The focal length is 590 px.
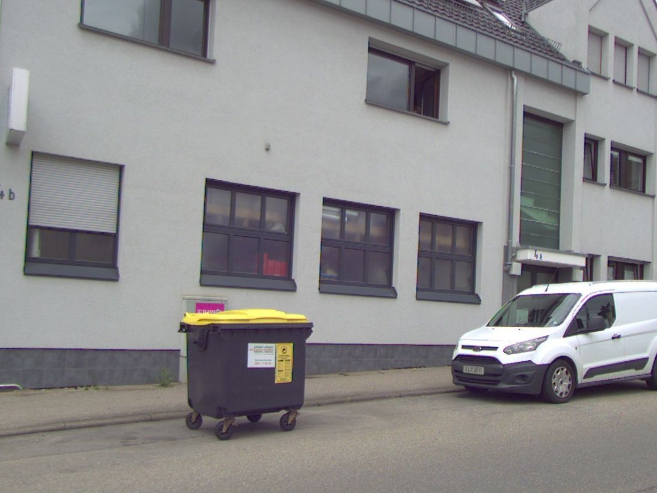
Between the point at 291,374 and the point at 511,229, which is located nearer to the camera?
the point at 291,374

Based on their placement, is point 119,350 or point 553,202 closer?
point 119,350

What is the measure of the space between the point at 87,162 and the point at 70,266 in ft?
5.34

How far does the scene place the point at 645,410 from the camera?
7579 mm

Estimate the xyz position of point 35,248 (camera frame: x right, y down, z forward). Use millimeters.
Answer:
(-4526, 29, 9027)

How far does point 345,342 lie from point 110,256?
4.78 meters

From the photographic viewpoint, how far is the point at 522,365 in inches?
335

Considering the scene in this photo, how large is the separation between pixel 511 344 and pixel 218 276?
498 centimetres

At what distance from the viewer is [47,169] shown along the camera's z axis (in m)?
9.13

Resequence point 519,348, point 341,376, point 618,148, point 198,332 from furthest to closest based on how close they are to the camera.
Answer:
point 618,148
point 341,376
point 519,348
point 198,332

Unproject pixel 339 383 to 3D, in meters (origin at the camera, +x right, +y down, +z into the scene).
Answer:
(0.18, 2.15, 9.50)

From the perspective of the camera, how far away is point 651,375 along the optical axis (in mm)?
9904

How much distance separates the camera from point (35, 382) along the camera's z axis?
28.9 feet

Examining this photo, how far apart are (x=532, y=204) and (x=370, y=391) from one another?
8.35 metres

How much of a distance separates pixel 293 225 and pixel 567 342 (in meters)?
5.17

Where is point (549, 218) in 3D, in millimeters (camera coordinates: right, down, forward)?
(5771, -680, 15752)

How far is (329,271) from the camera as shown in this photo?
11.9m

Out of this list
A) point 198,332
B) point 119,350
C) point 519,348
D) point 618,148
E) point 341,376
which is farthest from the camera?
point 618,148

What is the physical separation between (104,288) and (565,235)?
11433 millimetres

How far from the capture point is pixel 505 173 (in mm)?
14169

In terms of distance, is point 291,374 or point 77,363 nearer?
point 291,374

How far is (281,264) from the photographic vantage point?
1135cm

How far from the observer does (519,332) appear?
8715 mm
